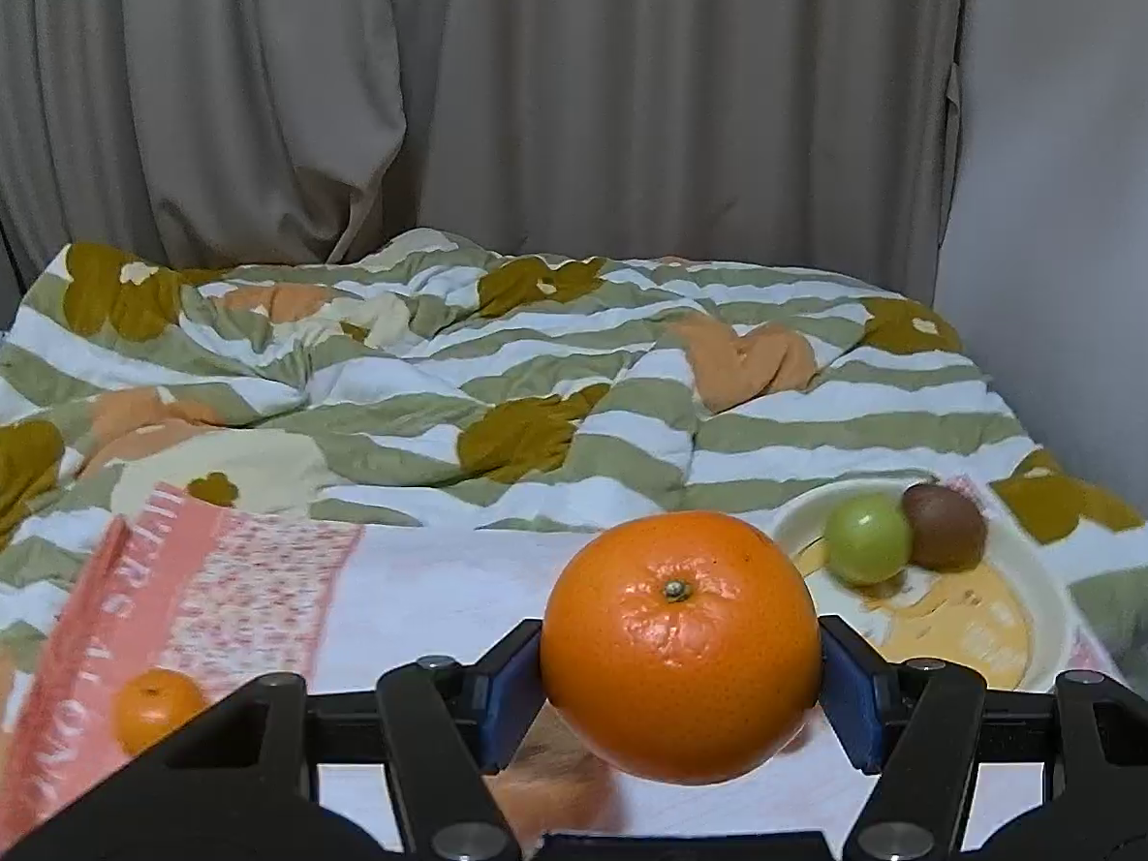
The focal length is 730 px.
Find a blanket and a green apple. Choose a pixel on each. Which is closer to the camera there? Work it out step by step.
Blanket: pixel (446, 383), depth ≈ 93.2 cm
Green apple: pixel (865, 531), depth ≈ 42.1 cm
Comparison: 42.1 < 93.2
Closer: green apple
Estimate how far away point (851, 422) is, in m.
0.950
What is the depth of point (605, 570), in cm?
13.3
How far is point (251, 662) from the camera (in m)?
0.355
